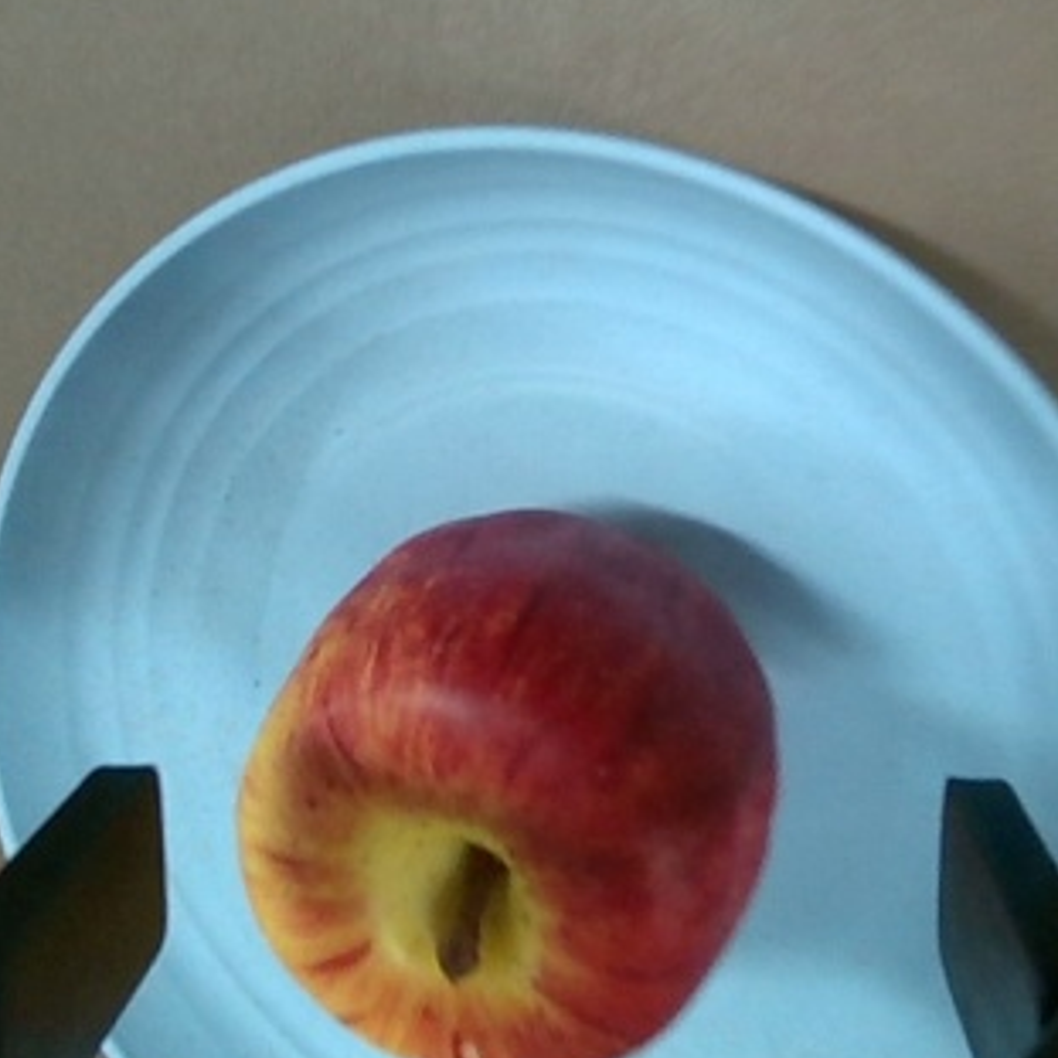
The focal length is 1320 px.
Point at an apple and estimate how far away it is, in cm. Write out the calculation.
Location: (508, 784)
Opposite edges: (386, 1049), (640, 541)
Apparent span = √((640 - 386)² + (1049 - 541)²) = 568 px
Actual span ≈ 7.2 cm
Distance = focal length × actual span / apparent span = 1320 × 7.2 / 568 = 16.7 cm
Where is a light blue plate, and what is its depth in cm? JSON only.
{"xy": [433, 324], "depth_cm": 21.1}
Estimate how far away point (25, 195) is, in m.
0.239
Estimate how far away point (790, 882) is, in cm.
21.1
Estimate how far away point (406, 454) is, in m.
0.219
